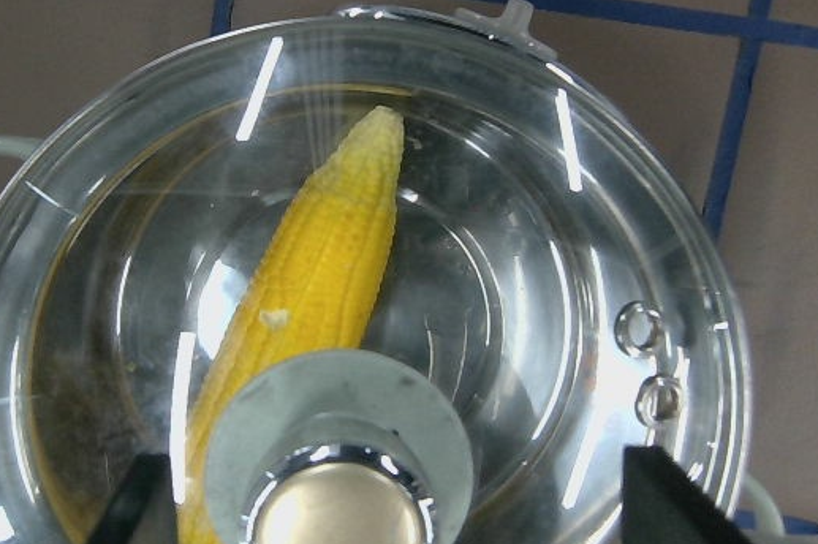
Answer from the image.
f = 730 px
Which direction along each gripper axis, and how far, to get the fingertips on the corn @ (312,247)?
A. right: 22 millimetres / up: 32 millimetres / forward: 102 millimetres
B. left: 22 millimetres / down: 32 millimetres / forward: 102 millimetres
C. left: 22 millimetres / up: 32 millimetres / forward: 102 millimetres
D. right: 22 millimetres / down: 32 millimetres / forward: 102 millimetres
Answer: C
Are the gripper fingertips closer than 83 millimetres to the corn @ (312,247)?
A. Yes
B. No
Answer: B
